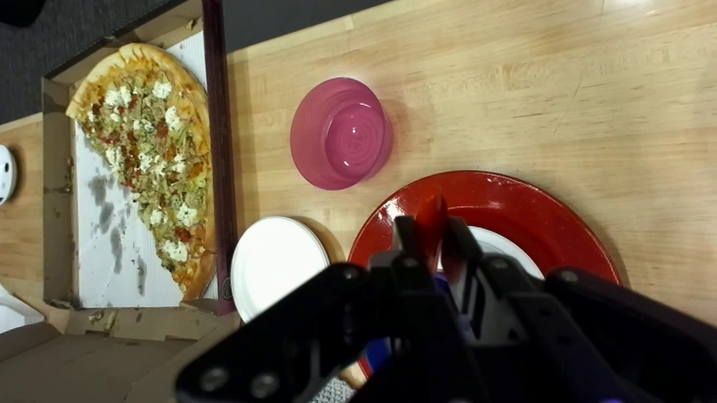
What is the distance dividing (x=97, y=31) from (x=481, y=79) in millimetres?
2596

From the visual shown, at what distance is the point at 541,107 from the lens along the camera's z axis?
37.2 cm

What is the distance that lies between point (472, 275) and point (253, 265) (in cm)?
44.0

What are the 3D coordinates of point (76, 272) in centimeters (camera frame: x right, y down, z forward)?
(-53.5, 13.6, 77.9)

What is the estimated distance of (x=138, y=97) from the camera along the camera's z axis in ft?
2.124

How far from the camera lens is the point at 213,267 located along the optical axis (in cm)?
56.8

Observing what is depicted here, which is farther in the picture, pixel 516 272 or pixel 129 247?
pixel 129 247

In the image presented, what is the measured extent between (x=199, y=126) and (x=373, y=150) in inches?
10.89

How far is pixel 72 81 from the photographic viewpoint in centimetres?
75.6

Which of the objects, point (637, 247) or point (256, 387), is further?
point (637, 247)

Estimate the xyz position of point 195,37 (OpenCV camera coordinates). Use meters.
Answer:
(-0.241, -0.243, 0.607)

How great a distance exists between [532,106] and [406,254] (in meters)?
0.300

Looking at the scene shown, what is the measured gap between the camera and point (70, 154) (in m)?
0.783

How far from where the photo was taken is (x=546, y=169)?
1.213 feet

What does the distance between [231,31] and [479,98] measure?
38.0cm

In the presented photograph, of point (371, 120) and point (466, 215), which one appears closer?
point (466, 215)

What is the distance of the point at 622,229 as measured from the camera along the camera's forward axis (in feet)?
1.113

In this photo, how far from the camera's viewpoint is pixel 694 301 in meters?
0.314

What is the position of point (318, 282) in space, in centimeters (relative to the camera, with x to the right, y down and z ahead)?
(-1.1, 2.3, 11.5)

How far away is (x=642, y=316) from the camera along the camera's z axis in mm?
103

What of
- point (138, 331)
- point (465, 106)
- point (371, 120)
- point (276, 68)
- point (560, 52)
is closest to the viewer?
point (560, 52)

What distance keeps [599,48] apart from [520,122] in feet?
0.277

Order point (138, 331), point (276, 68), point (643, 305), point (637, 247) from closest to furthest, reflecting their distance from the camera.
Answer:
point (643, 305) < point (637, 247) < point (276, 68) < point (138, 331)
